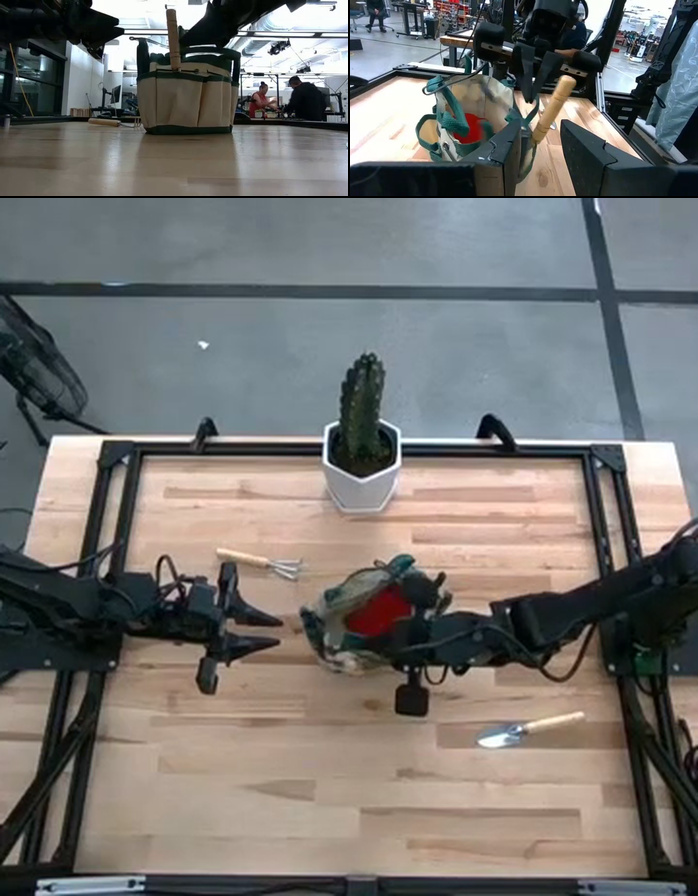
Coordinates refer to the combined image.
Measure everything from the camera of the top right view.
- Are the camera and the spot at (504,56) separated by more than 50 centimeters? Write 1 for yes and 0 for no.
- 0
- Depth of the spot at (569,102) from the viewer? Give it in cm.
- 65.0 centimeters
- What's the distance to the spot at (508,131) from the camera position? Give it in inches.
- 3.4 inches
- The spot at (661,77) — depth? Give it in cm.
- 69.6 centimeters
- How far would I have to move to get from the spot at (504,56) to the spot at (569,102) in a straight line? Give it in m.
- 0.436 meters
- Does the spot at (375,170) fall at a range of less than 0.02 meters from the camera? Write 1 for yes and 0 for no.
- 0
